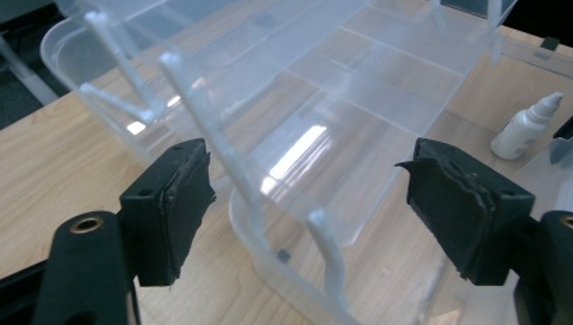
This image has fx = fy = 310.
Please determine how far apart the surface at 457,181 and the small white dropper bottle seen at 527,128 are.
around 11.6 inches
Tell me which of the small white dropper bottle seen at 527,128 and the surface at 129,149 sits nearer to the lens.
the small white dropper bottle seen at 527,128
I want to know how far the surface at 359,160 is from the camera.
around 13.2 inches
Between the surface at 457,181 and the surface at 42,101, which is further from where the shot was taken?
the surface at 42,101
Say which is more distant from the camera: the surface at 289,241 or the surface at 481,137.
the surface at 481,137
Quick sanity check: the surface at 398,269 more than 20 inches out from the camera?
no
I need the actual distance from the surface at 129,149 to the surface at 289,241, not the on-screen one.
around 8.4 inches
